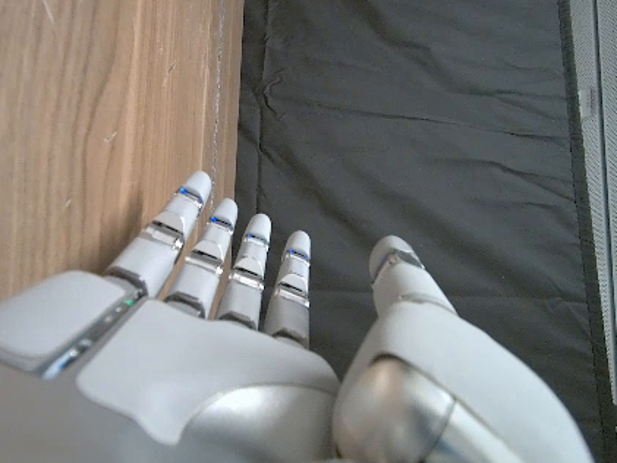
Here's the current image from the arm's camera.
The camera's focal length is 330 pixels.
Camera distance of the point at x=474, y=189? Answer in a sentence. From the viewpoint of this photo, the point at x=474, y=189 is 81.9 cm away.
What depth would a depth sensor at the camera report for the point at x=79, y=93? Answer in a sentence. The point at x=79, y=93 lies at roughly 11.9 cm from the camera.
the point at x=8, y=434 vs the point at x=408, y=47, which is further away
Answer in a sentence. Ranking the point at x=8, y=434 and the point at x=408, y=47 by depth, the farther comes out as the point at x=408, y=47.
